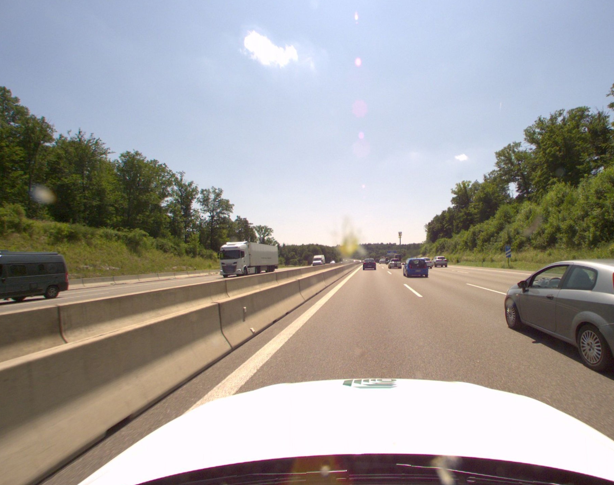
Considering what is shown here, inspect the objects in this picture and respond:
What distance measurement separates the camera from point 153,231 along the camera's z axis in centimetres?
7763

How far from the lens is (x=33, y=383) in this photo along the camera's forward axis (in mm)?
2815

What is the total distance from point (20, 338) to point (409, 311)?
25.0 feet

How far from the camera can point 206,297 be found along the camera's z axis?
1045cm

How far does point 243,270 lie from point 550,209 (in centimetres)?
4110

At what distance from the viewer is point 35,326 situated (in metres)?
5.57

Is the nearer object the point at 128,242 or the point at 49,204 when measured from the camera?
the point at 128,242

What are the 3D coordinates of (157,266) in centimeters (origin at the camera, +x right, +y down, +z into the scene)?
(-2097, 364, 5255)

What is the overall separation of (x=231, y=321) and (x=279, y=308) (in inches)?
109

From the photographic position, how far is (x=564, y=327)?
169 inches

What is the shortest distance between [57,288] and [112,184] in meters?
58.7

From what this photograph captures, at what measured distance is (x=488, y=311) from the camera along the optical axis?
26.6ft

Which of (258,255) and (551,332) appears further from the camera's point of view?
(258,255)

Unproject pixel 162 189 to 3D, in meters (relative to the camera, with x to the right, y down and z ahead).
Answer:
(-32.03, -11.83, 83.52)

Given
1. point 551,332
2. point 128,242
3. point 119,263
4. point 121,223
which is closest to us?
point 551,332

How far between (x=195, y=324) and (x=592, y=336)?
17.9 feet

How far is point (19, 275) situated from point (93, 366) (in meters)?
20.3

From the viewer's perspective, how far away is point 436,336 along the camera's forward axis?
5913mm

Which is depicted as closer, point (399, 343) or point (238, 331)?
point (399, 343)

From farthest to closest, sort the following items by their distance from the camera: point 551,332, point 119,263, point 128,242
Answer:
point 128,242
point 119,263
point 551,332

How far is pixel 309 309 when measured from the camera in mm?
9928

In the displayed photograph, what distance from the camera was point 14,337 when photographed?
528 centimetres

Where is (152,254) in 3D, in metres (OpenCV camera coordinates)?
(-23.01, 1.98, 55.84)
